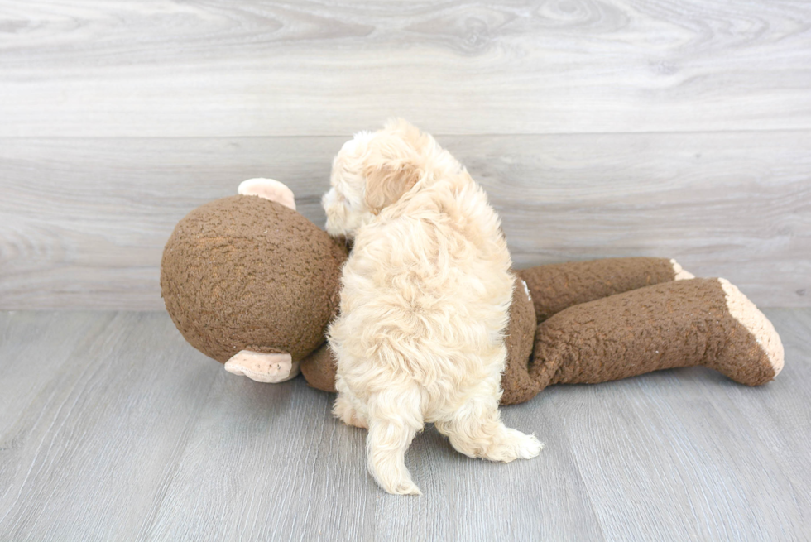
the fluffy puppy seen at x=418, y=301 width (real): 14.1 cm
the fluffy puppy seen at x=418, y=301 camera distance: 55.2 cm
